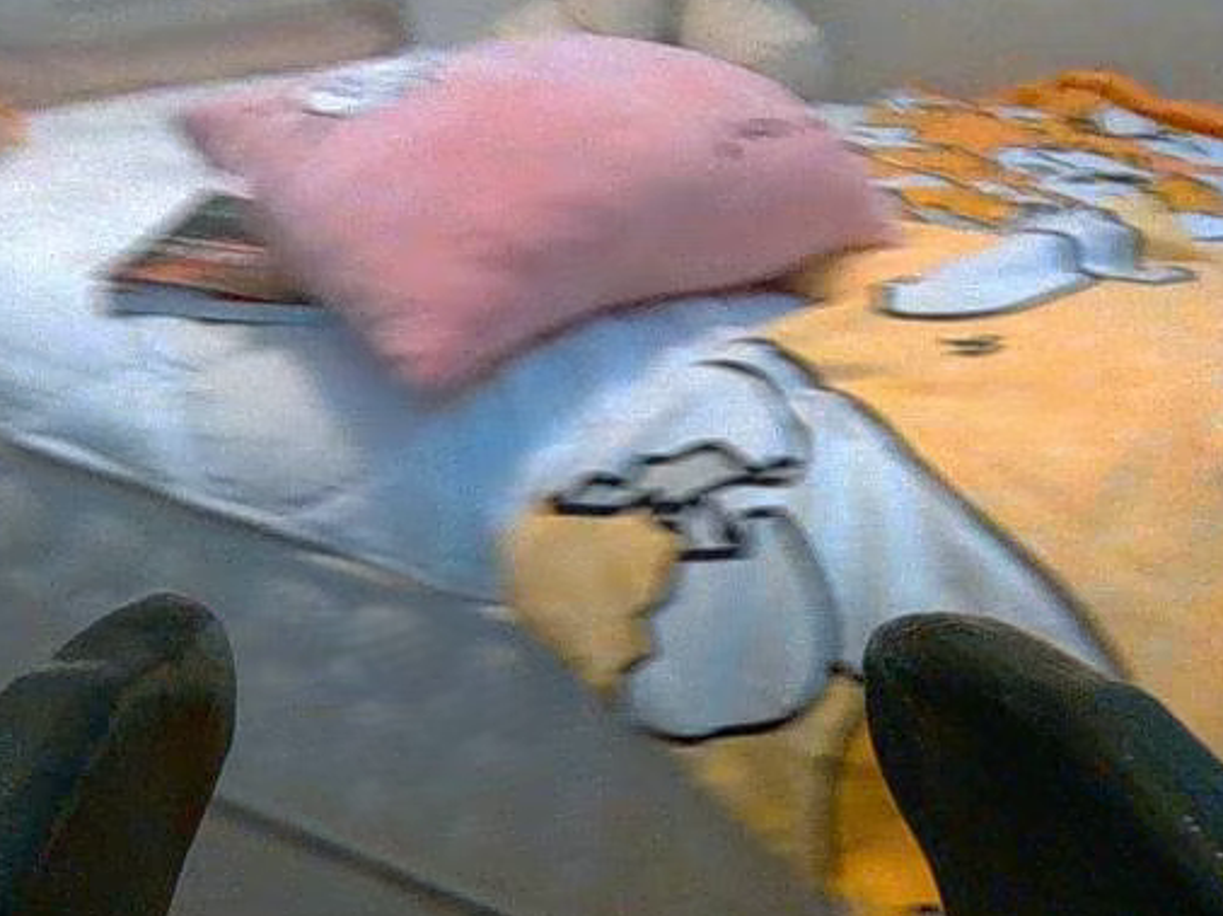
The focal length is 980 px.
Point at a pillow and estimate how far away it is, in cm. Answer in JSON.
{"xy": [535, 189], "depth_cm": 47.6}
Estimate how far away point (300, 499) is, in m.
0.536
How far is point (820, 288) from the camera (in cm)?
60.3
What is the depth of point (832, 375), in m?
0.479
